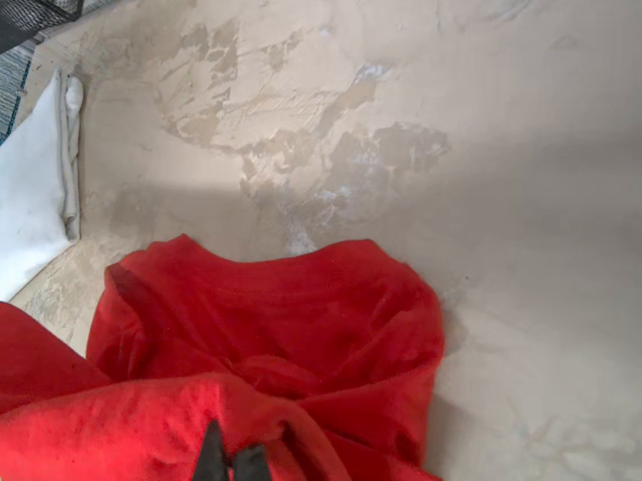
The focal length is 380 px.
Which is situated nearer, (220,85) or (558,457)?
(558,457)

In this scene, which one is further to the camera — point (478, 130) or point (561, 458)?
point (478, 130)

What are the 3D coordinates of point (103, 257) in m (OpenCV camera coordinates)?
(-0.200, 0.015, 0.317)

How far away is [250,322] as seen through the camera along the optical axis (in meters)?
0.225

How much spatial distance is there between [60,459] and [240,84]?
0.801ft

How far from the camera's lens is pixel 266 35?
273mm

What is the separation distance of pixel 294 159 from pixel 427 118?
0.077 meters

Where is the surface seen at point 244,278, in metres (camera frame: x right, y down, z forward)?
(-0.049, 0.022, 0.235)

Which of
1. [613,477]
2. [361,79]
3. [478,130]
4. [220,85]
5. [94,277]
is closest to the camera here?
[613,477]

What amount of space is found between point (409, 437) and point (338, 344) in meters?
0.047

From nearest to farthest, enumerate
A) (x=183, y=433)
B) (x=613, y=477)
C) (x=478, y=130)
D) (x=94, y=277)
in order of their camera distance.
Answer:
1. (x=183, y=433)
2. (x=613, y=477)
3. (x=478, y=130)
4. (x=94, y=277)

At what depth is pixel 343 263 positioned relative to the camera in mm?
210

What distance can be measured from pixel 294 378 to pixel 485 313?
0.295ft

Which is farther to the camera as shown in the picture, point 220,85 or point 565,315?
point 220,85

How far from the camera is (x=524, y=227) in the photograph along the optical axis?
0.183 meters

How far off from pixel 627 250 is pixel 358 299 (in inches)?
3.90

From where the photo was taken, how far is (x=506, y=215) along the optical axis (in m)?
0.187

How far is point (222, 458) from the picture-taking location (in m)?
0.076

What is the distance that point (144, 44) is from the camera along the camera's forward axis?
353mm

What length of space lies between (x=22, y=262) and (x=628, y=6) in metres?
0.475

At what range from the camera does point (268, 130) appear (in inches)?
10.06

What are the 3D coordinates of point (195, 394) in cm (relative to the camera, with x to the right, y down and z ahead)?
(-3.3, 3.7, 9.5)

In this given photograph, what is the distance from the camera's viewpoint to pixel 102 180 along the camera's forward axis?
343 millimetres
